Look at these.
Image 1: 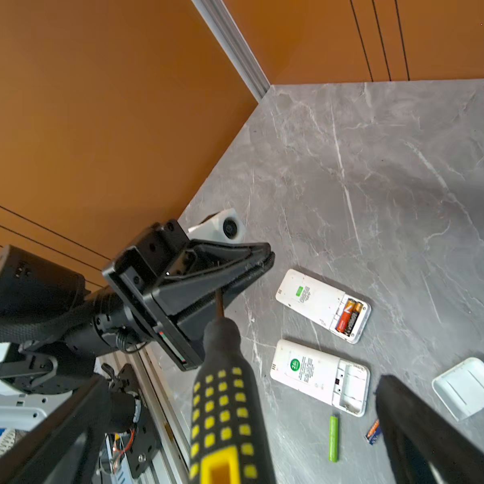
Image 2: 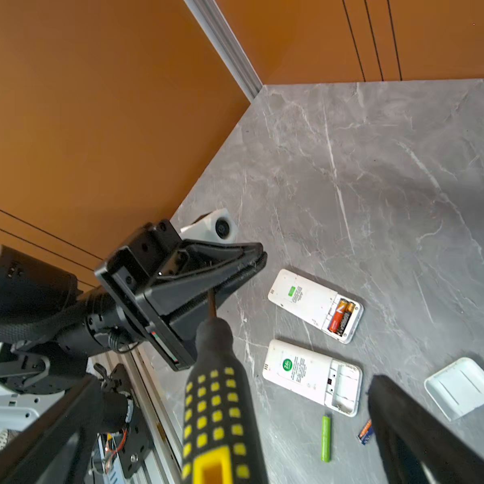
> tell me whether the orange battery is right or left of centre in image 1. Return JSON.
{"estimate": "right"}
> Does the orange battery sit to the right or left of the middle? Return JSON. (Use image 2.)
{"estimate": "right"}
